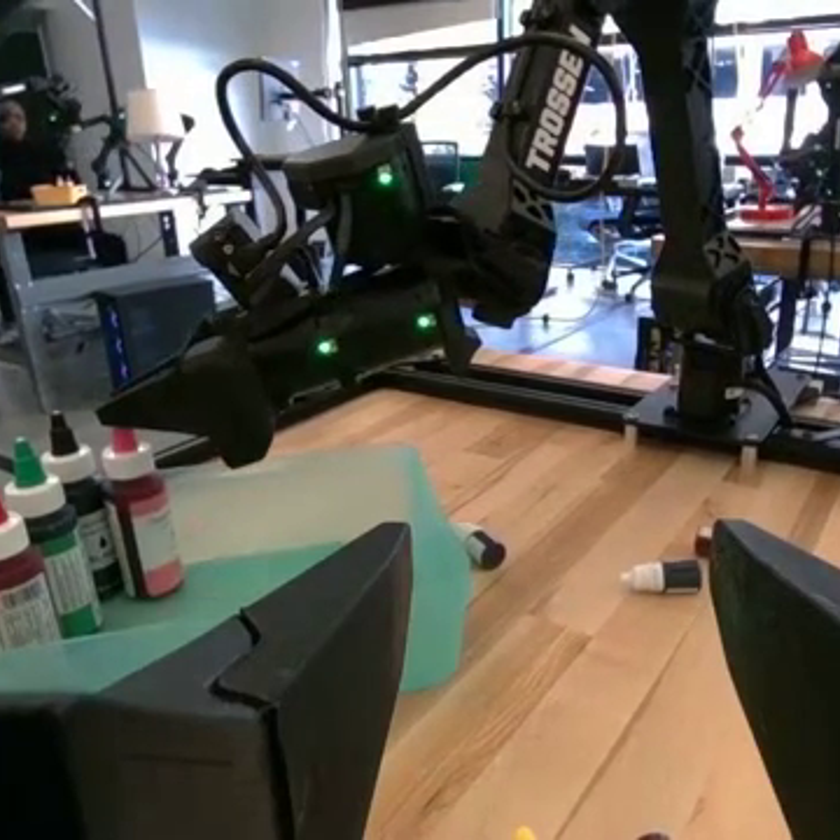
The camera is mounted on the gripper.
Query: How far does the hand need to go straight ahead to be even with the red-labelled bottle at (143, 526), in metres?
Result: about 0.304 metres
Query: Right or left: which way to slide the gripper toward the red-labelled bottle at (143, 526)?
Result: left
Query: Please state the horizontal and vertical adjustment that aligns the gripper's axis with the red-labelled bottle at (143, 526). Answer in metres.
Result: 0.222 metres to the left; 0.153 metres down
